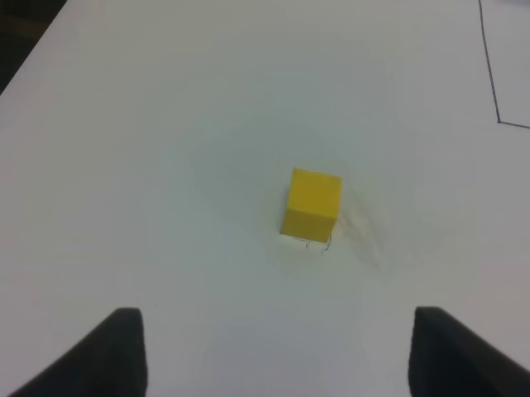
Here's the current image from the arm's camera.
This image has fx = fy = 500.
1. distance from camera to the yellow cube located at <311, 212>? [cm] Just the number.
36.0
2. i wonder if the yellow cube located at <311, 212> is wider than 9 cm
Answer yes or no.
no
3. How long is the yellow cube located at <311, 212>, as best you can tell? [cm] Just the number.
5.2
